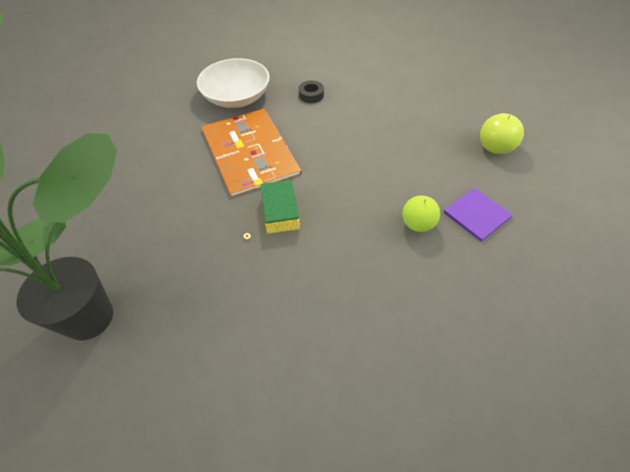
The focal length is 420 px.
The tile at (477, 214) is it farther from camera than the spot at (434, 360)?
Answer:
yes
How far off is the spot at (272, 35) from whoever took this picture?
Answer:
around 1.077 meters
Let me know whether the sponge at (279, 206) is farther from the camera than 0.5 meters.
Answer:
yes
Okay, how far behind the spot at (61, 181) does the spot at (311, 153) sit?
Answer:
around 0.457 meters
Need depth of the book at (250, 152) from the camera.
Answer:
around 0.808 meters
I'm trying to tell which is farther from the camera, the spot at (379, 138) or the spot at (269, 216).
Answer:
the spot at (379, 138)
